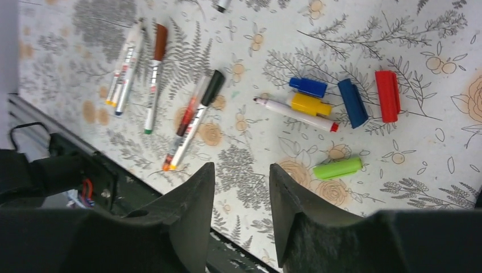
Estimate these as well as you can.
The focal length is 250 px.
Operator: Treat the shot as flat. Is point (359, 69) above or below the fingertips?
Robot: above
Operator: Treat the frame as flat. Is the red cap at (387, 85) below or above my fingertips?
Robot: above
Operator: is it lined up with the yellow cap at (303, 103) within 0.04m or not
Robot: no
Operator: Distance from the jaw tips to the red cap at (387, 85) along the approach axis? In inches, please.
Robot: 2.9in
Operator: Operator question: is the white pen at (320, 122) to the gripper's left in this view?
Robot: no
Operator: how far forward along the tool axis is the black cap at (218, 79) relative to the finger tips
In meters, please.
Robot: 0.138m
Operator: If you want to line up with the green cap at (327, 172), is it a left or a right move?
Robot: right
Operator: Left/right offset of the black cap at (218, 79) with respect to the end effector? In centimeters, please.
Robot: left by 2.7cm
